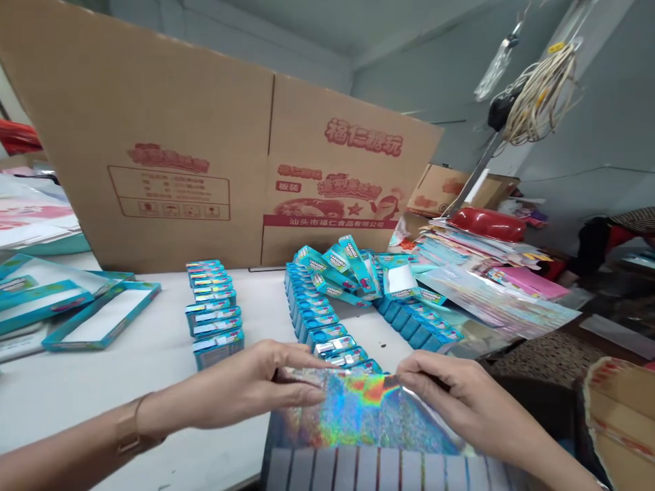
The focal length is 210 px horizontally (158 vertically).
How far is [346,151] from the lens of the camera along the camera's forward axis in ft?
2.049

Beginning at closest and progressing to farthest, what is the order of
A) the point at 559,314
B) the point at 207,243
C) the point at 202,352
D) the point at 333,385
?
the point at 333,385, the point at 202,352, the point at 559,314, the point at 207,243

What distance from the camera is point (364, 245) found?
37.61 inches

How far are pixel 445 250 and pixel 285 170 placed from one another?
2.401ft

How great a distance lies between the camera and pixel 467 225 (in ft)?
2.613

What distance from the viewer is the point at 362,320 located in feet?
2.013

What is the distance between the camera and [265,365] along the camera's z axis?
0.192 meters

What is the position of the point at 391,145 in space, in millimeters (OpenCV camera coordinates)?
(200, -416, 655)

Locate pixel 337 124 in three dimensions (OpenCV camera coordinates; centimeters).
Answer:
(2.8, -43.1, 57.0)

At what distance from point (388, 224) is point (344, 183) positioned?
32.2 cm

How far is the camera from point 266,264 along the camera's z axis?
80.8 cm

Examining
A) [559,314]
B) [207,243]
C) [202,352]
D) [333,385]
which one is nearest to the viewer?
[333,385]

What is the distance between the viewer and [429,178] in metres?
1.025

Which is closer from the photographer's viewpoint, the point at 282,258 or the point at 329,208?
the point at 329,208

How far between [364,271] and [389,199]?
421mm

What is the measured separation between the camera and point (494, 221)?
0.746m

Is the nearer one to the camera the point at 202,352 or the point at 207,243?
the point at 202,352

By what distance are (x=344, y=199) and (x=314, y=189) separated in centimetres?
12.3

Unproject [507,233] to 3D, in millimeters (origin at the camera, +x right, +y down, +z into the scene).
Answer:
(658, -59, 740)

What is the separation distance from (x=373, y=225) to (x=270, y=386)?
0.768m

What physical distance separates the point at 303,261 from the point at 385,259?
0.459 m

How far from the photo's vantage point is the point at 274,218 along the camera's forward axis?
2.317 feet

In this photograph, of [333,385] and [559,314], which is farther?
[559,314]
